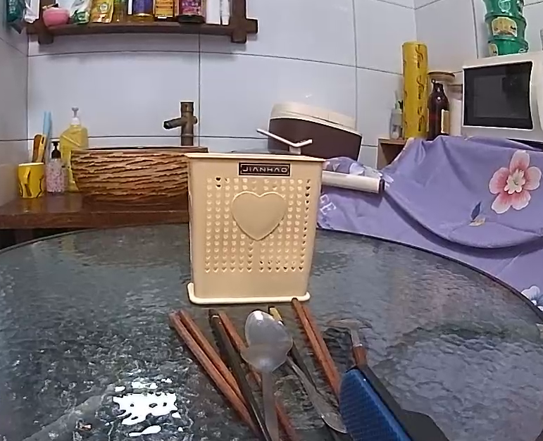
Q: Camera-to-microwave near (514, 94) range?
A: 106.2 centimetres
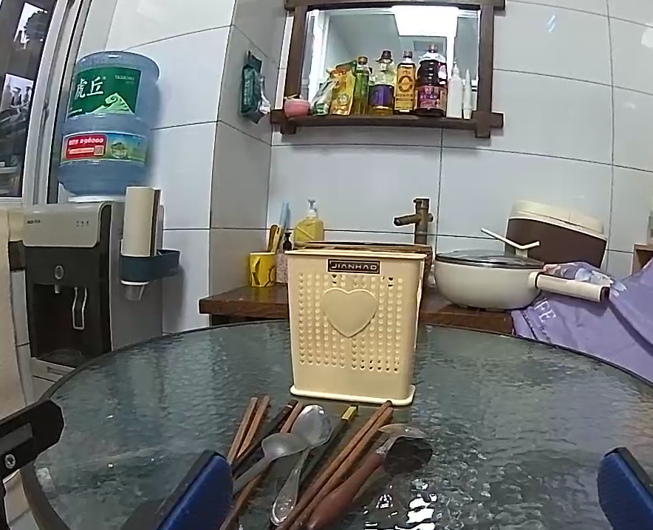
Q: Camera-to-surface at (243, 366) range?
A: 60.1 centimetres
